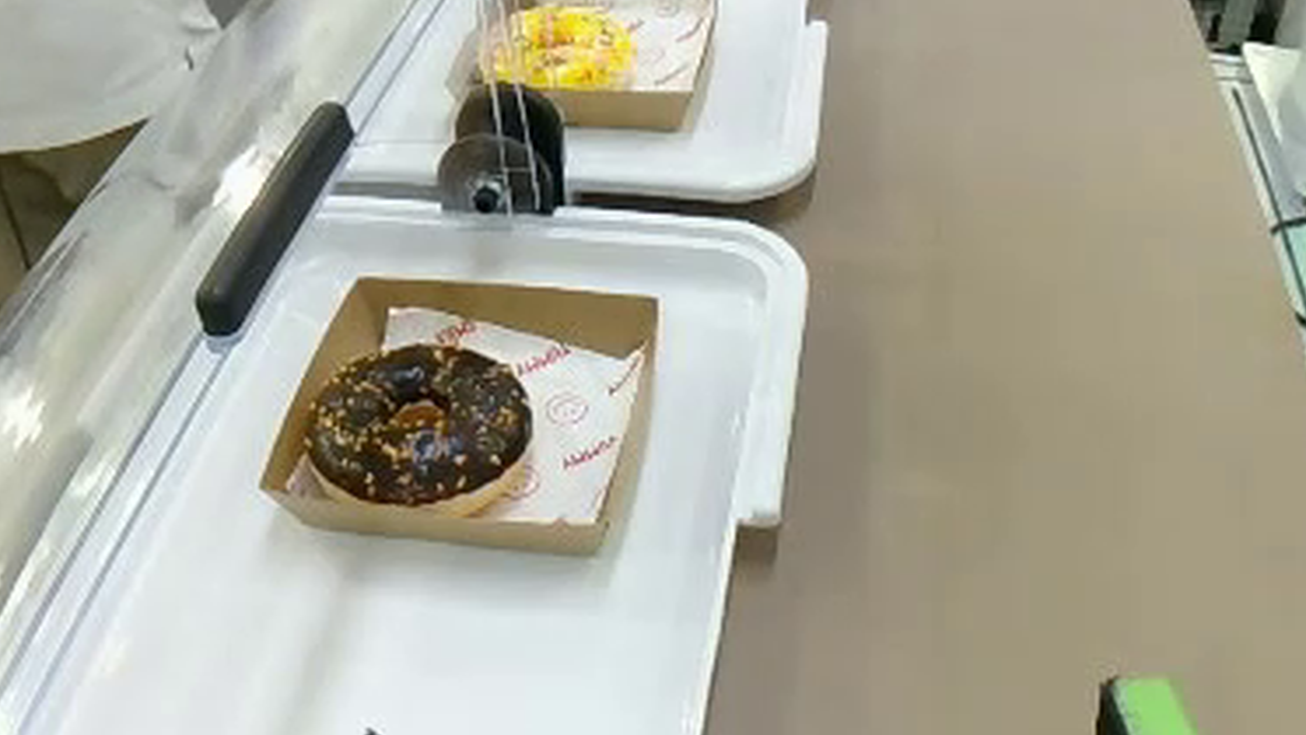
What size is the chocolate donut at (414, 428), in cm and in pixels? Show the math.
Real size ≈ 9.1 cm
Opposite edges: (314, 415), (529, 439)
Size in the image = sqrt((529 - 314)^2 + (439 - 415)^2) = 216 px
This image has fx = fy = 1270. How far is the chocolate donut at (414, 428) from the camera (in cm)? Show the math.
Distance = focal length * real size / size in the image = 1270 * 9.1 / 216 = 53.5 cm
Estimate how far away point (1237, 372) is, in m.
0.56
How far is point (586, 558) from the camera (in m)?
0.49
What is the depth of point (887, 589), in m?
0.48
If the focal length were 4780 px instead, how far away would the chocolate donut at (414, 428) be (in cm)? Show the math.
Distance = focal length * real size / size in the image = 4780 * 9.1 / 216 = 201.4 cm
